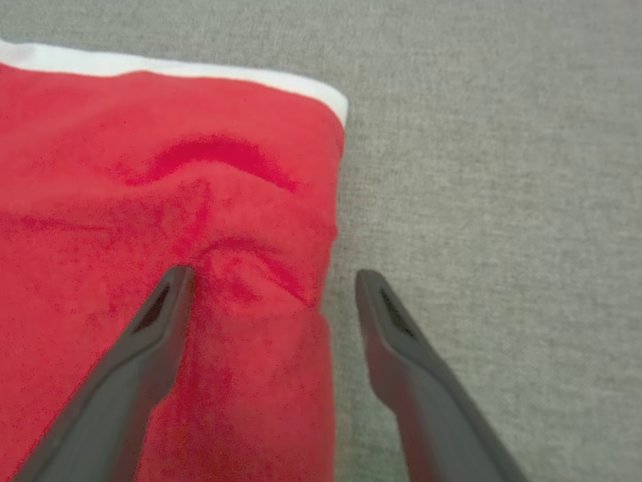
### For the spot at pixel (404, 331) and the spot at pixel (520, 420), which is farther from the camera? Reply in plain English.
That's the spot at pixel (520, 420).

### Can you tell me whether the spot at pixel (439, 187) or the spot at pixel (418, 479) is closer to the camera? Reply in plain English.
Going with the spot at pixel (418, 479).

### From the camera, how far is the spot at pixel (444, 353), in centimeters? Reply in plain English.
It's about 12.1 cm away.

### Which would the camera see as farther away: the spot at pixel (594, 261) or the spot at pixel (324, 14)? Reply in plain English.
the spot at pixel (324, 14)

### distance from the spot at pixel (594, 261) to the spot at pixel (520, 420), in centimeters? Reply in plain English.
I get 5.5 cm.

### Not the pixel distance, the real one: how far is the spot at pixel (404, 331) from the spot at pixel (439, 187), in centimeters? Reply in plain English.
approx 6.9 cm

